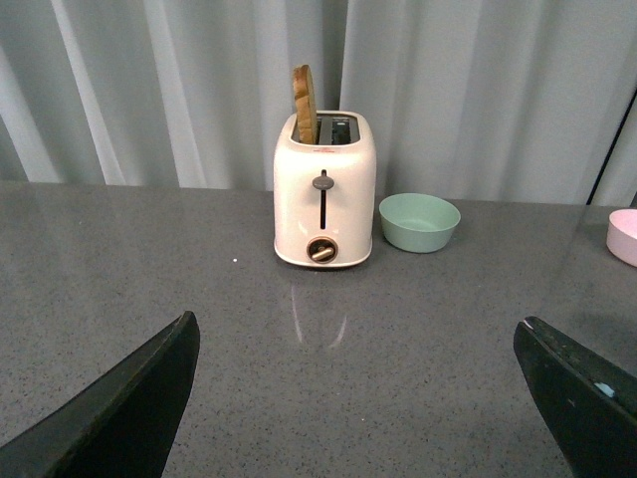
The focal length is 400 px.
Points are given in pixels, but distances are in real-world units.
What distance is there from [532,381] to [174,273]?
0.505 m

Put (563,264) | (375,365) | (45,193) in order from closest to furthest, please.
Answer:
(375,365)
(563,264)
(45,193)

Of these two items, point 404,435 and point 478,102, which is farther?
point 478,102

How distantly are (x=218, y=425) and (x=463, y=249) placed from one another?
0.422m

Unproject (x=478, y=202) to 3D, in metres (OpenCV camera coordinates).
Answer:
(0.300, -0.078, 0.742)

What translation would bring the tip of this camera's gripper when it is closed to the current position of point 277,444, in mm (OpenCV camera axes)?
(-43, 145, 227)

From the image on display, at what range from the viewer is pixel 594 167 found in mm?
703

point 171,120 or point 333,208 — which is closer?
point 333,208

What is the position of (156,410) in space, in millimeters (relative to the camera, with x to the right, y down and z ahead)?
(-33, 34, 80)

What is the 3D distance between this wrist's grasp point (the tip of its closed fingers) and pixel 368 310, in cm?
38.0

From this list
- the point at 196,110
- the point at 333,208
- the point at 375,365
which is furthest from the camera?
the point at 196,110

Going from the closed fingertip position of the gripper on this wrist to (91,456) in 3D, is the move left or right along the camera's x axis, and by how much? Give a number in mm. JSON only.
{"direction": "left", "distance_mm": 44}

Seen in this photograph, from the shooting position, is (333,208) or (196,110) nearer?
(333,208)

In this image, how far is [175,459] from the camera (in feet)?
1.039

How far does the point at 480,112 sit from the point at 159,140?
1.887 feet

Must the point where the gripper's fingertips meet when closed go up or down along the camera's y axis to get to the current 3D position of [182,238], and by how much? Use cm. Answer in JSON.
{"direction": "up", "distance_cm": 3.1}

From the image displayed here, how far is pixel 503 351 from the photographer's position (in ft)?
1.382

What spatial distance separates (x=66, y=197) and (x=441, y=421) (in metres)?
0.746

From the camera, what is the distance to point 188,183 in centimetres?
76.7

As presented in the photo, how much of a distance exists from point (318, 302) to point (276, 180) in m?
0.157

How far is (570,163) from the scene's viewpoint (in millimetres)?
696

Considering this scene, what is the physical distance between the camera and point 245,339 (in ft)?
1.414

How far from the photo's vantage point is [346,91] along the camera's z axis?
0.630m

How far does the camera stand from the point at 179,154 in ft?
2.402

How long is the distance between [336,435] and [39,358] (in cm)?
31.4

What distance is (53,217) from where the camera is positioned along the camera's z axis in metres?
0.672

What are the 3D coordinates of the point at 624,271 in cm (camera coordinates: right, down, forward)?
(43.0, 3.8, 55.2)
